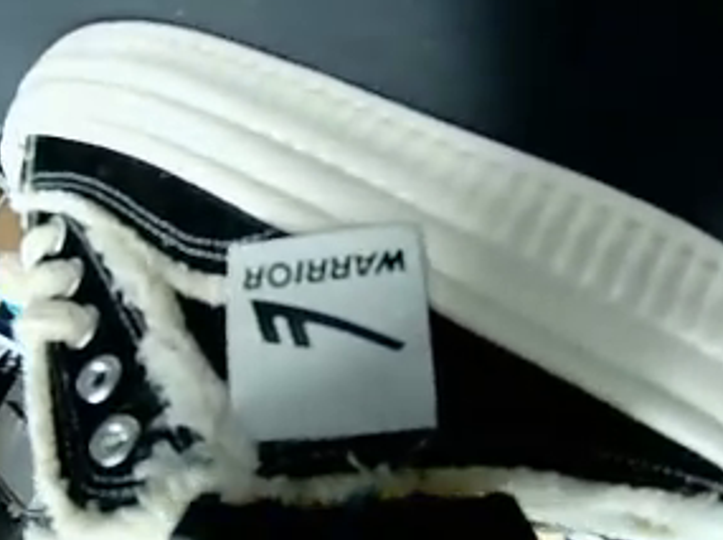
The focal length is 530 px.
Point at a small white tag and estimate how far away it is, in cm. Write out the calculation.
Location: (331, 361)
Edges: (320, 233), (335, 438)
Span in pixels = √((335 − 320)² + (438 − 233)²) = 206 px
Actual span ≈ 3.6 cm
Depth = focal length × actual span ÷ span in pixels = 530 × 3.6 ÷ 206 = 9.3 cm
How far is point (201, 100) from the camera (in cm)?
11.2
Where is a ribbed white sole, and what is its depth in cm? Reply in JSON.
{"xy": [574, 275], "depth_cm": 8.5}
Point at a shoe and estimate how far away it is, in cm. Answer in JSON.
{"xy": [607, 348], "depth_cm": 8.0}
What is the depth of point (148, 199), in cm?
11.5
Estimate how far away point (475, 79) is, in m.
0.086
